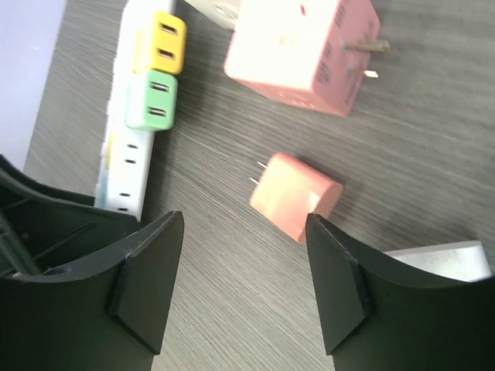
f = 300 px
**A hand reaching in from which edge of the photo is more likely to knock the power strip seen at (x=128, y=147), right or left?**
left

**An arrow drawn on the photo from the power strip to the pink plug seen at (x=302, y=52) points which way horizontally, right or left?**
right

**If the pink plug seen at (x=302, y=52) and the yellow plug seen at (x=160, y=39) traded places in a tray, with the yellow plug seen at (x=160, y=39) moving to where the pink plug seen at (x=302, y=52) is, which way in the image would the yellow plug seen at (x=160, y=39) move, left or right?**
right

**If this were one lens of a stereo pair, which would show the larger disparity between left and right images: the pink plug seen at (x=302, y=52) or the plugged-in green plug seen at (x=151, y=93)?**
the pink plug

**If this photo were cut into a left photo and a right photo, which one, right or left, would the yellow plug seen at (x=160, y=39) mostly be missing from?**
right

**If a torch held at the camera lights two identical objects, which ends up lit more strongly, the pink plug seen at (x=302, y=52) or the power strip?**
the pink plug

